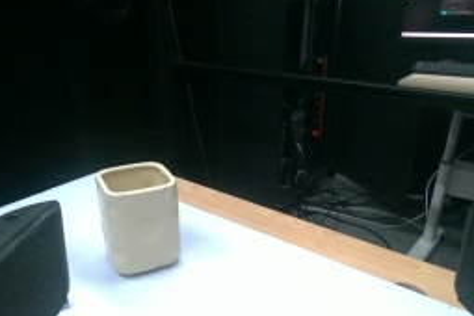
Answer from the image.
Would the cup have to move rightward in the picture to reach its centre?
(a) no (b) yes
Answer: b
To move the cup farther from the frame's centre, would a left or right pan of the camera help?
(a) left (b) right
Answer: b
